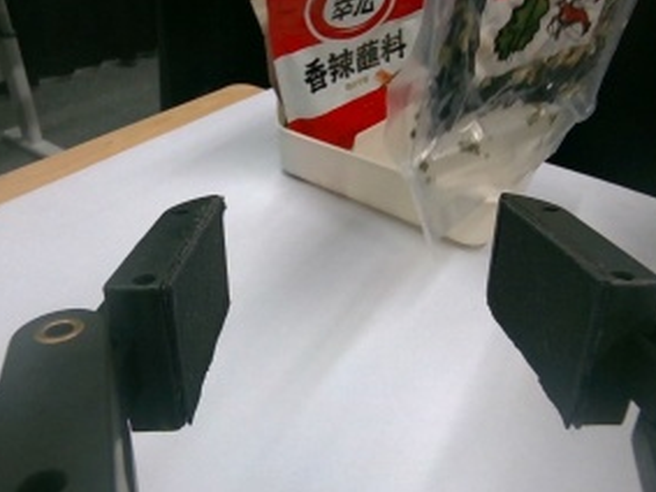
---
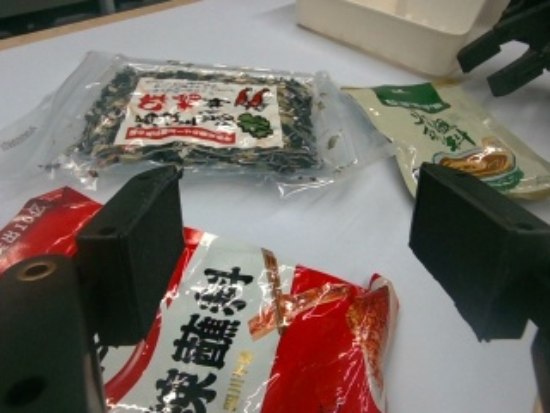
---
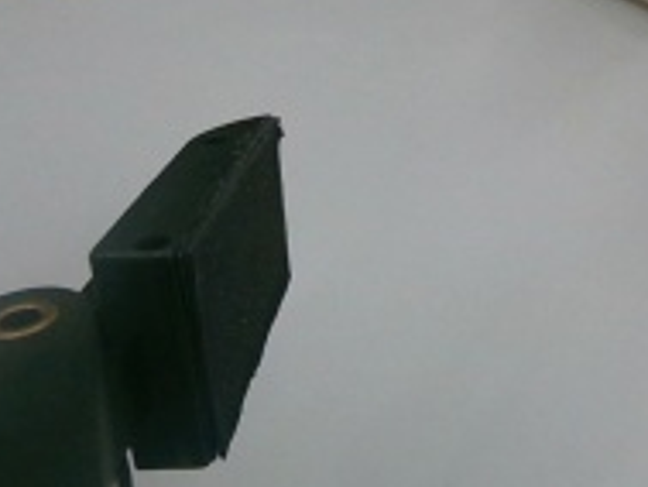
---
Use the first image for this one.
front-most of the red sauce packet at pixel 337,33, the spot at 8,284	spot at 8,284
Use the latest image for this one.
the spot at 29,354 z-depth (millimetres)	71
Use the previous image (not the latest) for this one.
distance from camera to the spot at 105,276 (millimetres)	74
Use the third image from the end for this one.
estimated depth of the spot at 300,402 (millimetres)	285
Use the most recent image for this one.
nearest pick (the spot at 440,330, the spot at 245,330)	spot at 245,330
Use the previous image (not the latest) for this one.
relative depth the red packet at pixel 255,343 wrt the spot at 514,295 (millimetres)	93
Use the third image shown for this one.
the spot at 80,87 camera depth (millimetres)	334
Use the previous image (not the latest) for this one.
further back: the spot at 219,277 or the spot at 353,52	spot at 353,52
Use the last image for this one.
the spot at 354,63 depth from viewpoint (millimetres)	355
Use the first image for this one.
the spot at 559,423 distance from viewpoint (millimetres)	292
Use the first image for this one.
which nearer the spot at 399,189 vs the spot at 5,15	spot at 399,189
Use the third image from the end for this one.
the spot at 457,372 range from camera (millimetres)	316
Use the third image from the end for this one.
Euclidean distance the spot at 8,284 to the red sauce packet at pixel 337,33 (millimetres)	315
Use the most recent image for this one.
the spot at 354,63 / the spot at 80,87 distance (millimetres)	120
